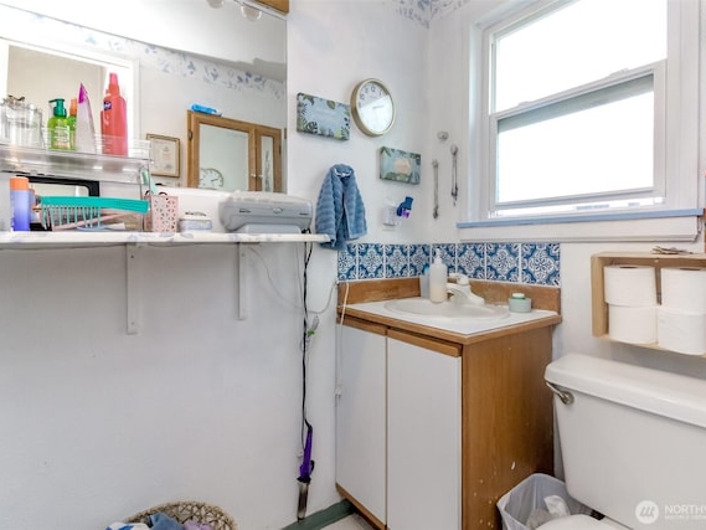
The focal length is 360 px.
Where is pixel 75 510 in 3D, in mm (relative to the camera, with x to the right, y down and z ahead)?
(-827, 730, 1057)

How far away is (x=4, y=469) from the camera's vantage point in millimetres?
975

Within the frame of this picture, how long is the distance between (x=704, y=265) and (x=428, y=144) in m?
1.22

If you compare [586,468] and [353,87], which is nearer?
[586,468]

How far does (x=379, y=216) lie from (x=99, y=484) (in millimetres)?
1403

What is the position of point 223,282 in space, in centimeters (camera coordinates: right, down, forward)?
(-47, 6, 129)

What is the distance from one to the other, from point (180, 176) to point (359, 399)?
104 centimetres

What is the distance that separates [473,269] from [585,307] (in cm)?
50

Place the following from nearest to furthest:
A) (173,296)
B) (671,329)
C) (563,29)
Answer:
(671,329), (173,296), (563,29)

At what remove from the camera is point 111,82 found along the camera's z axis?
1.03 meters

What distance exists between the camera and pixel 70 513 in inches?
41.4

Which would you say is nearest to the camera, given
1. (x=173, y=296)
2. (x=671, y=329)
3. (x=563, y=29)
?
(x=671, y=329)

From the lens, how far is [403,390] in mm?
1196

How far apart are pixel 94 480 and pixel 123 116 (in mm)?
1092

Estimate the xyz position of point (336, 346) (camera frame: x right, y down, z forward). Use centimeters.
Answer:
(-7, 35, 154)

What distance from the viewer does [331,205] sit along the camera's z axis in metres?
1.41

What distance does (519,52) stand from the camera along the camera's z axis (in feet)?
5.23

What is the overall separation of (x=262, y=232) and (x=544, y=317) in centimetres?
102

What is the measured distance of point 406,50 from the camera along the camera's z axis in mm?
1772

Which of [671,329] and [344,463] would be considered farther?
[344,463]

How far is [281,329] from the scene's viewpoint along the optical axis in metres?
1.41

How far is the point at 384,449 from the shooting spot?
129 cm
